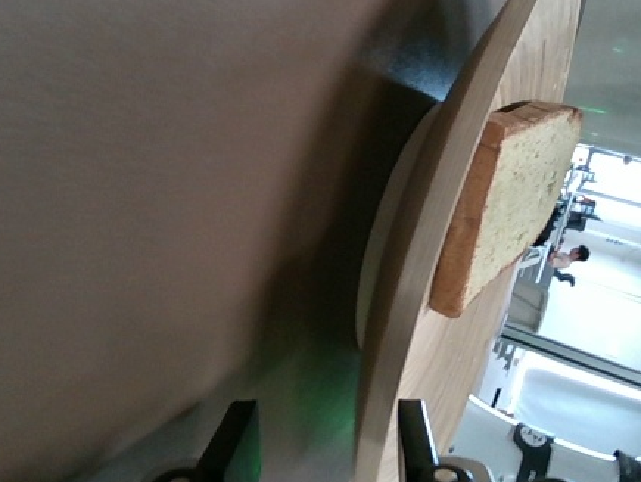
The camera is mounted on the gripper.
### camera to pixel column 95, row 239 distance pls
About 10.1 centimetres

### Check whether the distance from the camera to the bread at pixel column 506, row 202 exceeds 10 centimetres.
Yes

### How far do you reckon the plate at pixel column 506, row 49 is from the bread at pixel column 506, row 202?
About 10.0 centimetres

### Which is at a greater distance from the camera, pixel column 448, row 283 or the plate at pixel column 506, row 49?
Pixel column 448, row 283

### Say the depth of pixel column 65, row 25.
About 8.3 centimetres

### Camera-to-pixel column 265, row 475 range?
About 21.3 centimetres

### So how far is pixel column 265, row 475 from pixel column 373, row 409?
About 7.8 centimetres

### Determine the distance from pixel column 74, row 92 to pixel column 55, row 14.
About 1.2 centimetres

